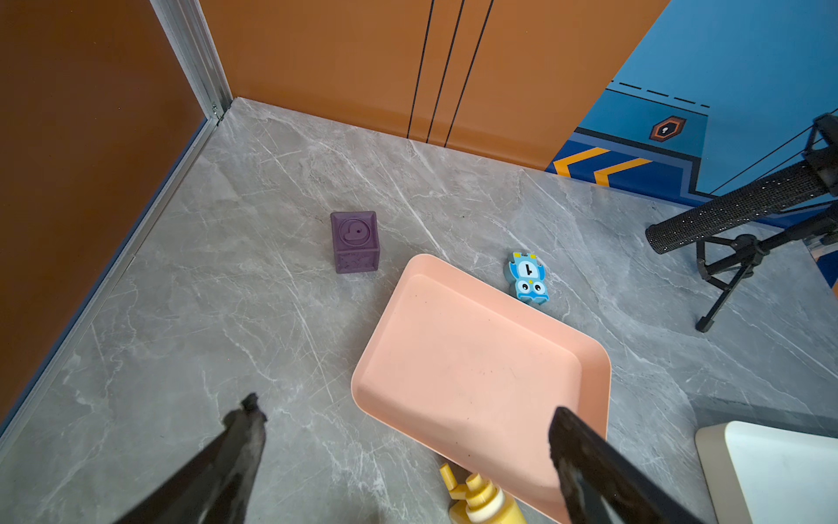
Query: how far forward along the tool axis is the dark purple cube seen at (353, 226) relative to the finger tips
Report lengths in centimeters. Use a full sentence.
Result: The forward distance from the fingertips along the gripper's axis to the dark purple cube seen at (353, 226) is 27.3cm.
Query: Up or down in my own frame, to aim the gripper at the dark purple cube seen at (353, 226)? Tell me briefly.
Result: Move the gripper down.
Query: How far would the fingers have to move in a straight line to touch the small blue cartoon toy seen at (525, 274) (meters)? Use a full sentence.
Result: Distance from the claw tips to the small blue cartoon toy seen at (525, 274) is estimated at 0.353m.
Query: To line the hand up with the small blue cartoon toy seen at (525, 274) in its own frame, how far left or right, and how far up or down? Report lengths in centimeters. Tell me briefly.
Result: It's 16.0cm to the right and 11.5cm down.
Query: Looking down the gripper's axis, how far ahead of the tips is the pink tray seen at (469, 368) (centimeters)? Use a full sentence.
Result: The forward distance from the fingertips along the gripper's axis to the pink tray seen at (469, 368) is 19.9cm.
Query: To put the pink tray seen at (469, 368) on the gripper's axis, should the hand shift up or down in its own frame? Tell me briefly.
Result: The gripper should go down.
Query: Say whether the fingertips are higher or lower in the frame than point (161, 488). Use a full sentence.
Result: The fingertips are higher in the frame.
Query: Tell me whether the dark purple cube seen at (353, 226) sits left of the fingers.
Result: Yep
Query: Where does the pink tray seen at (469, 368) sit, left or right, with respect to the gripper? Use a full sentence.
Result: To grasp the pink tray seen at (469, 368), the jaws have to slide right.
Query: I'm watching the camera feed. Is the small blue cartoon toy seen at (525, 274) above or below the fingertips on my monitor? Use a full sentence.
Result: In the 2D image, the small blue cartoon toy seen at (525, 274) is above the fingertips.
